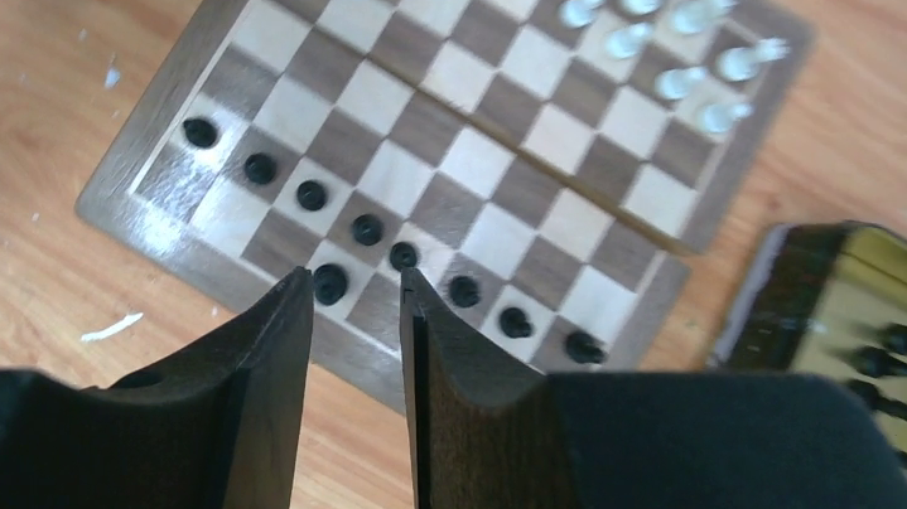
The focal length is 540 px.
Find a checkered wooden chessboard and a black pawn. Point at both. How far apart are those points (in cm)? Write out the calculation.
Checkered wooden chessboard: pixel (469, 39), depth ≈ 28.0 cm
Black pawn: pixel (328, 279), depth ≈ 26.8 cm
Difference in the image plane ≈ 14.2 cm
Depth difference = 28.0 - 26.8 = 1.2 cm
Distance = √(difference in the image plane² + depth difference²) = √(14.2² + 1.2²) = 14.3 cm
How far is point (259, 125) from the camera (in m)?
0.27
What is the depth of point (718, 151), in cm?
28.6
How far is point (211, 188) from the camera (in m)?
0.27
